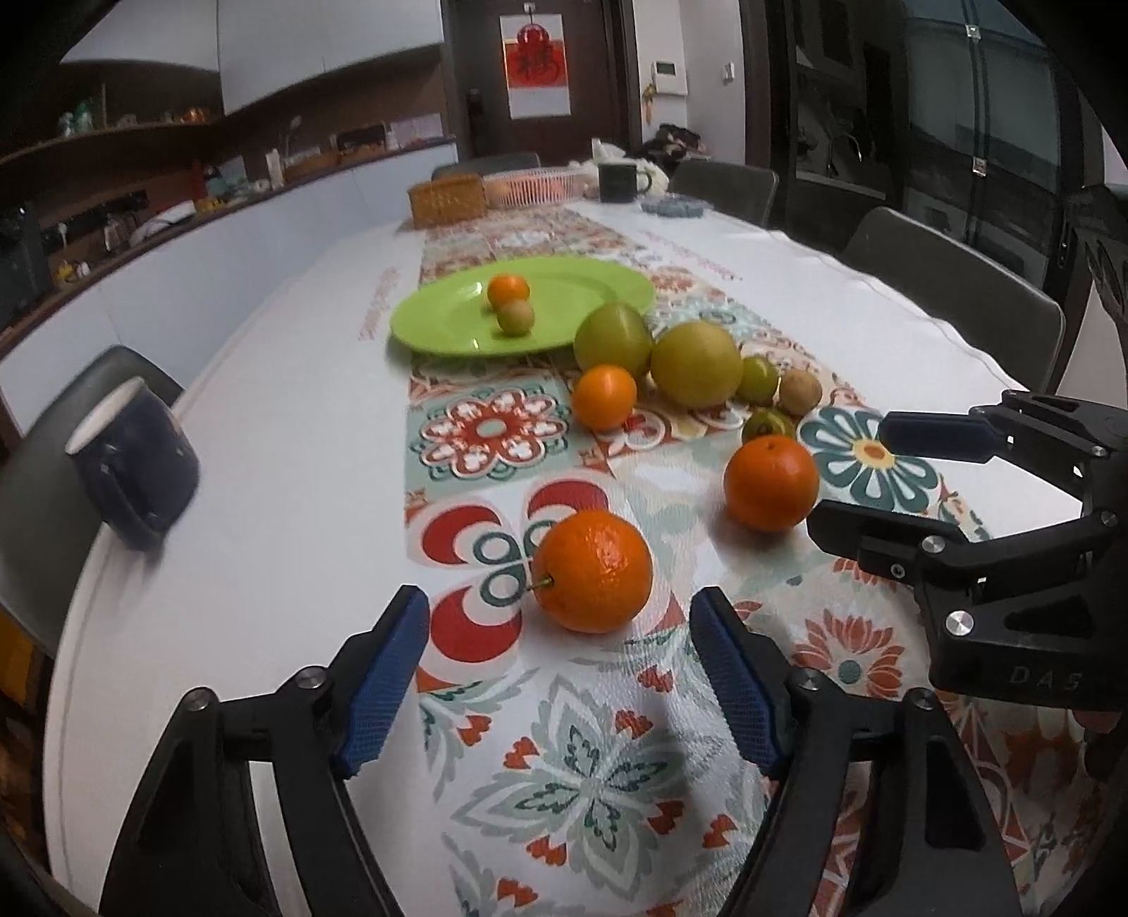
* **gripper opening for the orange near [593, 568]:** 3.8 cm
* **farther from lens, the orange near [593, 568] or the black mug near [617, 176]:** the black mug
